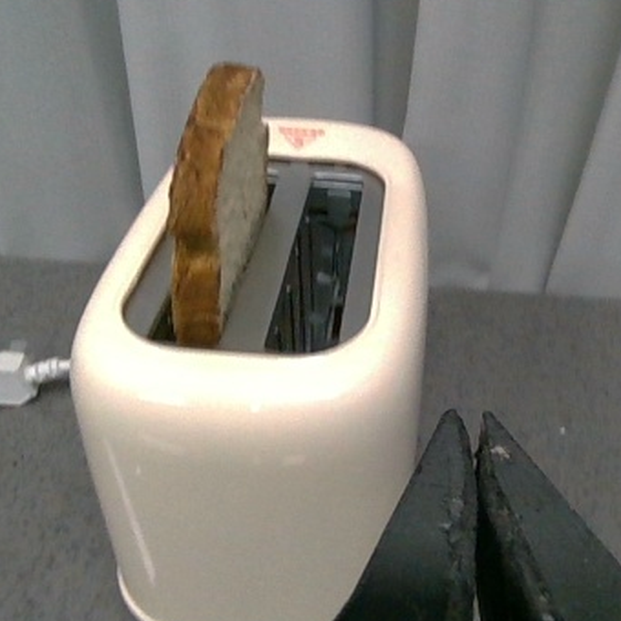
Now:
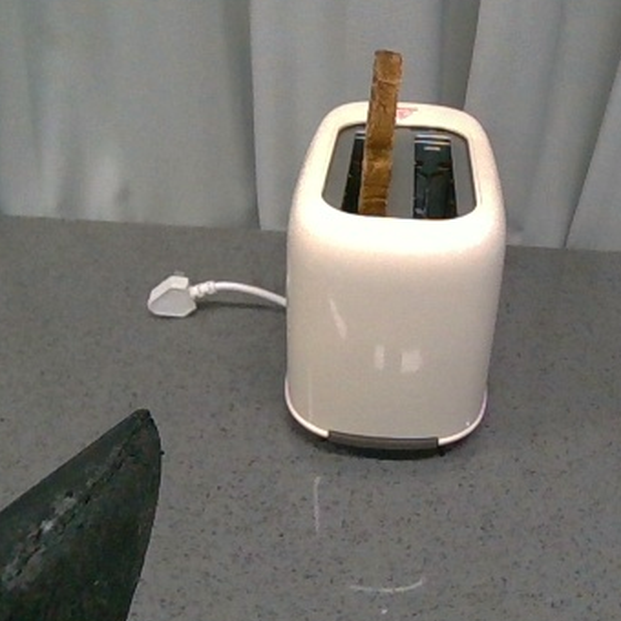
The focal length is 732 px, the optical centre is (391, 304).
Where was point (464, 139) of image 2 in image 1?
[382, 183]
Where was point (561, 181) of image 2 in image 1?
[539, 211]
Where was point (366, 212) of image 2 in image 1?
[185, 339]
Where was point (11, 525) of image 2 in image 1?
on the gripper
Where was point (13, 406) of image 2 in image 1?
out of view
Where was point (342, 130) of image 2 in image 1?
hidden
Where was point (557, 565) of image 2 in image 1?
out of view
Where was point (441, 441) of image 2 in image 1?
out of view
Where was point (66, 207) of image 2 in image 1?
out of view
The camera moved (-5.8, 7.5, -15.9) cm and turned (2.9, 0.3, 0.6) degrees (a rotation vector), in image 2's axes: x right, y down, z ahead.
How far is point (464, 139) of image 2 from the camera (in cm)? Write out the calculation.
Match in image 1: (382, 183)
Lens distortion: small
Without the rotation = (382, 183) rotated by (-2.9, -0.3, -0.6) degrees = (377, 221)
Parallax in x = 377 − 464 = -87 px
Pixels from centre = 377 − 391 = -14 px
Depth = (focal length × move right − pixels from centre × move ahead) ÷ parallax = (732 × (-5.8) − (-14) × (-15.9)) ÷ (-87) = (-4245.6 − 222.6) ÷ (-87) = -4468.2 ÷ (-87) = 51.4 cm
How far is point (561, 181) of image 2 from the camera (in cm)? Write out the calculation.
Match in image 1: (539, 211)
Lens distortion: small
Without the rotation = (539, 211) rotated by (-2.9, -0.3, -0.6) degrees = (533, 247)
Parallax in y = 247 − 181 = 66 px
Pixels from centre = 247 − 304 = -57 px
Depth = (focal length × move down − pixels from centre × move ahead) ÷ parallax = (732 × 7.5 − (-57) × (-15.9)) ÷ 66 = (5490 − 906.3) ÷ 66 = 4583.7 ÷ 66 = 69.5 cm
